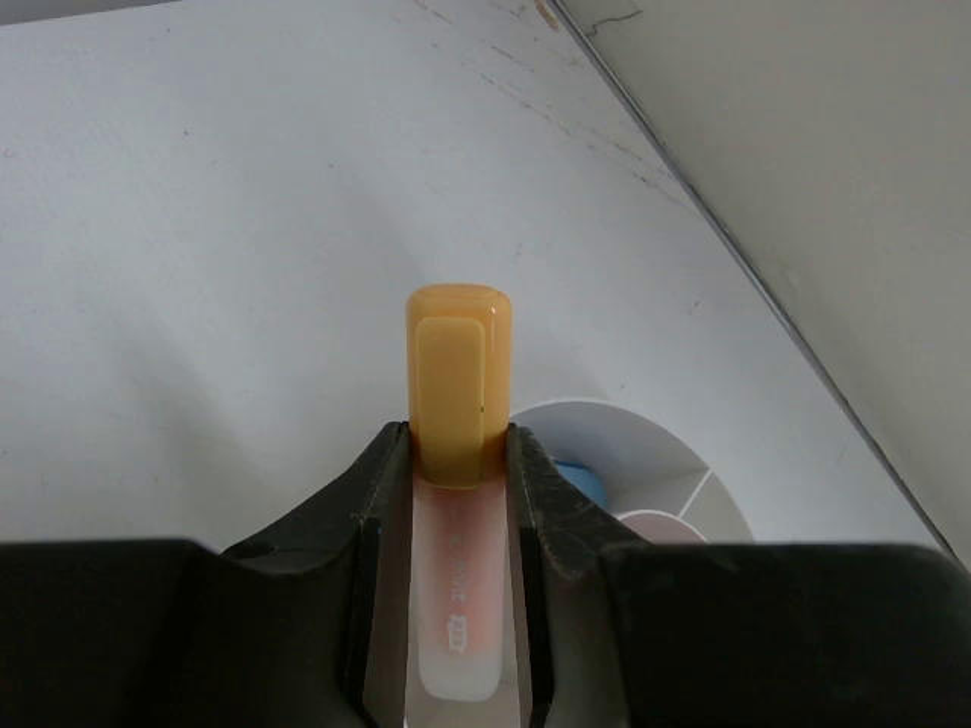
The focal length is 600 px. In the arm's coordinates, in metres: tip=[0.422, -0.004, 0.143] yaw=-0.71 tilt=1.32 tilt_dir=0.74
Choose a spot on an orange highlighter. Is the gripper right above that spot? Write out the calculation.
Orange highlighter: at (460, 325)
Where the gripper would land: (466, 437)
Gap right in the image ~ -0.015 m
Gap up in the image ~ 0.015 m
Image right, in the arm's axes = (cos(yaw), sin(yaw)) = (cos(-0.71), sin(-0.71)) = (0.758, -0.652)
Image up, in the arm's axes = (-sin(yaw), cos(yaw)) = (0.652, 0.758)
Move = gap right * image right + gap up * image up = -0.015 * (0.758, -0.652) + 0.015 * (0.652, 0.758) = (-0.002, 0.021) m
Goal = tip + move = (0.422, -0.004) + (-0.002, 0.021) = (0.420, 0.017) m
Distance to move = sqrt((-0.002)**2 + 0.021**2) = 0.021 m
Lined up (within 0.02 m)? 0.021 >= 0.02, so no
